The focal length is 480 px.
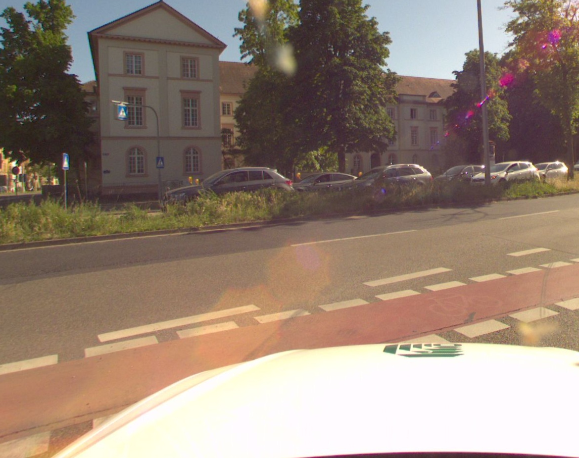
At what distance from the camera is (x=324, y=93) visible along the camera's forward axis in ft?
120

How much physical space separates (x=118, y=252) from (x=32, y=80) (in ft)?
119

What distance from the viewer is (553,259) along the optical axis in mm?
7013

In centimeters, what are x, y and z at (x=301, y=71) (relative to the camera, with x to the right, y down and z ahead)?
(97, -1183, 3667)

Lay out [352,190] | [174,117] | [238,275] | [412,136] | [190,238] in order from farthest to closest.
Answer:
[412,136]
[174,117]
[352,190]
[190,238]
[238,275]

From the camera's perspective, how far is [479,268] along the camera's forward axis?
22.2 ft

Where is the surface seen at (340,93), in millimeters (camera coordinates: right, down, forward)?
(3812, -9918, 35423)

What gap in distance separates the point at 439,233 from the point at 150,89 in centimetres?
3619

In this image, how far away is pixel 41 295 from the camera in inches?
282

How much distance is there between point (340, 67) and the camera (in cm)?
3446

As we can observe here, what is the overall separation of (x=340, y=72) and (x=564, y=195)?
19.7 metres

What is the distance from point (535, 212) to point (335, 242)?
725 centimetres

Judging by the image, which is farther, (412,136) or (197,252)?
(412,136)

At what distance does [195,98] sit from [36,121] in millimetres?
11032

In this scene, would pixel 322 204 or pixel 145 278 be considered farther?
pixel 322 204

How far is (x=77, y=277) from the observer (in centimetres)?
820

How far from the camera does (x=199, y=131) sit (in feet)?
141

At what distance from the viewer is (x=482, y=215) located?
522 inches

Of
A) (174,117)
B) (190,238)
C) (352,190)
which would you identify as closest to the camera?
(190,238)

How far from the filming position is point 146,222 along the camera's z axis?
1312 centimetres

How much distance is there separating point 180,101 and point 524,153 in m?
37.9

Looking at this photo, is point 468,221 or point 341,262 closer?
point 341,262

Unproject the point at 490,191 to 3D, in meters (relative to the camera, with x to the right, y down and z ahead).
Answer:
(7.87, -1.31, 17.74)
